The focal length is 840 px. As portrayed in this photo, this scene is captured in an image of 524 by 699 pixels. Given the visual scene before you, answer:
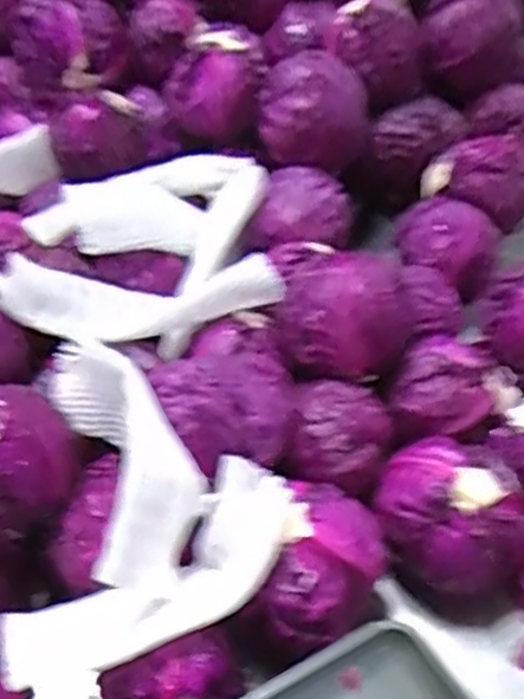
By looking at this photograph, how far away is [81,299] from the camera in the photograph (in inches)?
27.06

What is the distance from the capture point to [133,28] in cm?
93.1

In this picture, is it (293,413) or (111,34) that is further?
(111,34)

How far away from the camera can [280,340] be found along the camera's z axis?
69.0 cm

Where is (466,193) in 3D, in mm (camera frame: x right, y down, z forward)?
(198, -145, 851)

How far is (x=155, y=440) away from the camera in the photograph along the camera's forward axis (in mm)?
570

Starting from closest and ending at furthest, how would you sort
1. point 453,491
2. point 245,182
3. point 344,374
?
point 453,491 → point 344,374 → point 245,182

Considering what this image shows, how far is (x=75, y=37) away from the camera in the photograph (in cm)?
94.4

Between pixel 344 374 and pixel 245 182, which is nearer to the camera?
pixel 344 374

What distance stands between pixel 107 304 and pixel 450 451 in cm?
30.5

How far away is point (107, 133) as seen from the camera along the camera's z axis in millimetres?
877

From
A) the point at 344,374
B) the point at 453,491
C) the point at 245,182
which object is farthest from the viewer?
the point at 245,182

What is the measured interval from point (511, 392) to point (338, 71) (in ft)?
1.15

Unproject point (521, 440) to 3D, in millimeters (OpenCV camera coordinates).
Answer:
(206, 73, 661)

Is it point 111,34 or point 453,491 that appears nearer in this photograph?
point 453,491

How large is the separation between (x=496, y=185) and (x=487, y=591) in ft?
1.32

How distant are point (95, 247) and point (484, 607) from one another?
464 mm

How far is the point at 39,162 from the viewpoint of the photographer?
869 millimetres

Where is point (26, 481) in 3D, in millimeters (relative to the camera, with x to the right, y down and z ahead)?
(-160, 91, 563)

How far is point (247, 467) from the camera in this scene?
1.906ft

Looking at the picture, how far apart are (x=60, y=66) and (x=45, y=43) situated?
0.03 metres

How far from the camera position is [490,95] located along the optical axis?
92.8 centimetres

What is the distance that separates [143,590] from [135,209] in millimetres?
397
